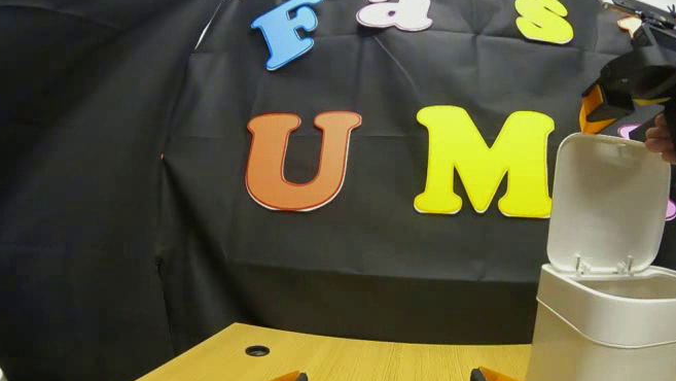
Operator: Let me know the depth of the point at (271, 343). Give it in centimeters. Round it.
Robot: 65 cm
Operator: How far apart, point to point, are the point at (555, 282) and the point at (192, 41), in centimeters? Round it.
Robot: 114 cm
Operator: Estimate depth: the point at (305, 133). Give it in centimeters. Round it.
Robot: 82 cm
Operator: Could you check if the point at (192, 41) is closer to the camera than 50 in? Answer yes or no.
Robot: Yes
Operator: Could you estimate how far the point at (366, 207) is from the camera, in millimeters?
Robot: 750 mm
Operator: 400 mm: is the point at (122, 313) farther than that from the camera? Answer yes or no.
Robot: Yes
